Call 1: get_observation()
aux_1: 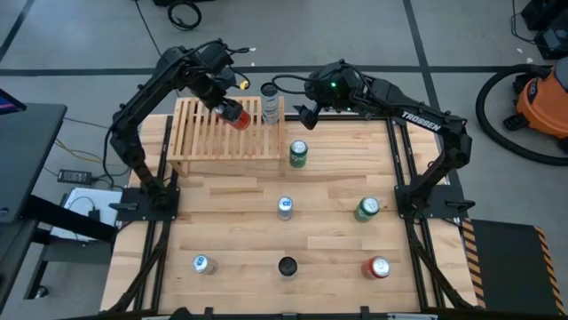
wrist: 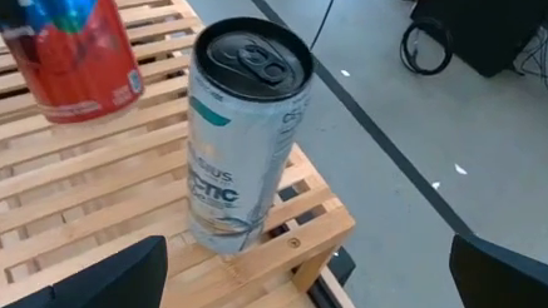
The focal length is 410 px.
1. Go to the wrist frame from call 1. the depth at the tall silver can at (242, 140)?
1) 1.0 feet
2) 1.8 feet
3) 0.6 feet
3) 0.6 feet
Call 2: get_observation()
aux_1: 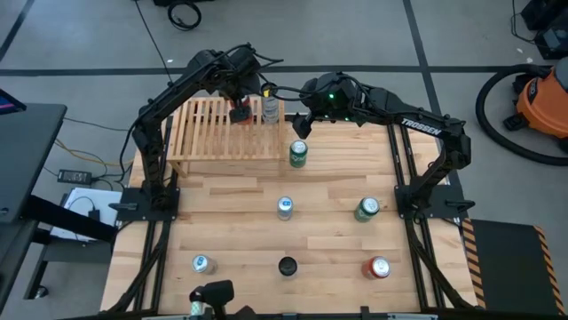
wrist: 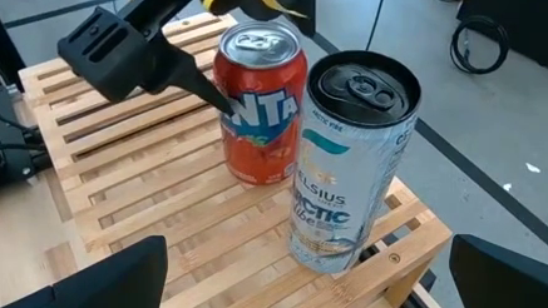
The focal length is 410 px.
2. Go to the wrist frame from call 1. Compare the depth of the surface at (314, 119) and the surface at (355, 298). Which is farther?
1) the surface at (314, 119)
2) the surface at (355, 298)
1) the surface at (314, 119)
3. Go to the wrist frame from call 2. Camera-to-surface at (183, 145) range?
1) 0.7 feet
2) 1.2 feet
2) 1.2 feet
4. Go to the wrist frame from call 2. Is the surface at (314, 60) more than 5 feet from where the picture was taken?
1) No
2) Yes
2) Yes
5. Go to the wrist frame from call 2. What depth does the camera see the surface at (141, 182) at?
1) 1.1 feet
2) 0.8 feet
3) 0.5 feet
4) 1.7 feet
1) 1.1 feet
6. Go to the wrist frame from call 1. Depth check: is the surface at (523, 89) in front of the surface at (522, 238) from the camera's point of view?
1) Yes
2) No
2) No
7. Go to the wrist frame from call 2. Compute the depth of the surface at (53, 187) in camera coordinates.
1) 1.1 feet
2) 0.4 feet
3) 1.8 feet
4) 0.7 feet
3) 1.8 feet
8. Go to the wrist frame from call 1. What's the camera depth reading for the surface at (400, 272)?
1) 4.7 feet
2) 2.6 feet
1) 4.7 feet
